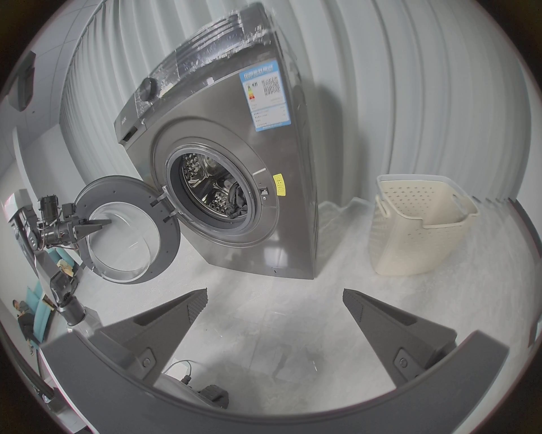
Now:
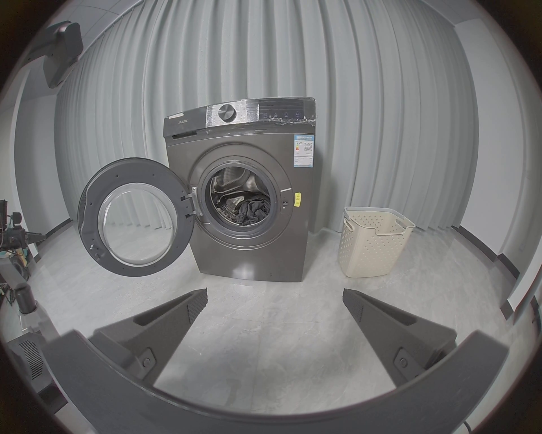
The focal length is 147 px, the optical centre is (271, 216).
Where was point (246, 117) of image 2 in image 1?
[167, 83]
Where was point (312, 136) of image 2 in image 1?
[274, 62]
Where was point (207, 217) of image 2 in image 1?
[187, 216]
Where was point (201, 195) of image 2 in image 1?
[173, 194]
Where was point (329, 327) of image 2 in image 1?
[336, 344]
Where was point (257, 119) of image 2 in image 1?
[178, 77]
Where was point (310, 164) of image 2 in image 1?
[285, 119]
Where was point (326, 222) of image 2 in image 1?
[357, 191]
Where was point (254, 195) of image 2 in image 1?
hidden
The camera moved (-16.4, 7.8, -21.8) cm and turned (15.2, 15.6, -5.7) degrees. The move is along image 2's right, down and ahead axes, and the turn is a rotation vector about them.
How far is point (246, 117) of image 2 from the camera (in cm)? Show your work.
Match in image 1: (167, 83)
Lens distortion: too large to triangulate
Depth ≈ 42.3 cm
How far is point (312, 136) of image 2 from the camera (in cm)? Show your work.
Match in image 1: (274, 62)
Lens distortion: too large to triangulate
Depth ≈ 43.8 cm
